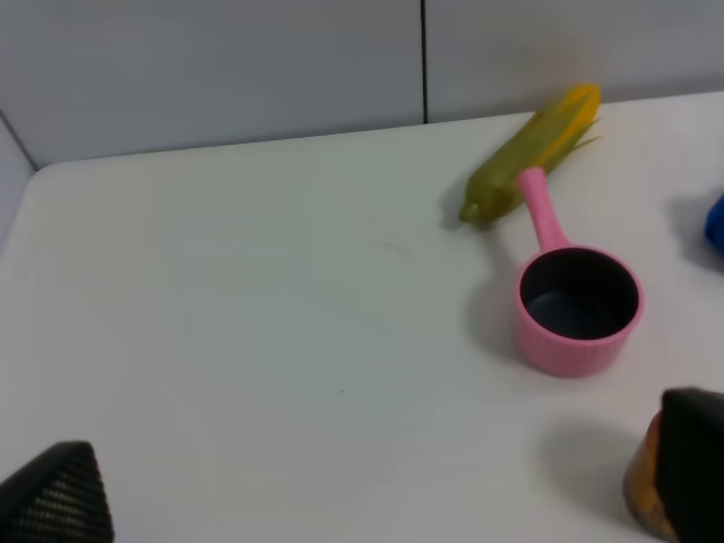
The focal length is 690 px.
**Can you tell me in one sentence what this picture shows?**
A white tabletop holds a toy-like corn cob, a pink pan with a dark inside, a brownish-orange object and a partly visible blue object, with black gripper fingers at the lower edges.

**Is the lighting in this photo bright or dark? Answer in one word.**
Bright

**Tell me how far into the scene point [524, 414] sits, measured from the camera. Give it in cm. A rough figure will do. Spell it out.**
fifty-one centimetres

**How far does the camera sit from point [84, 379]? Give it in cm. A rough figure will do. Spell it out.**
fifty-seven centimetres

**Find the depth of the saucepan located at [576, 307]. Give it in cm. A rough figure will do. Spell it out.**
fifty-five centimetres

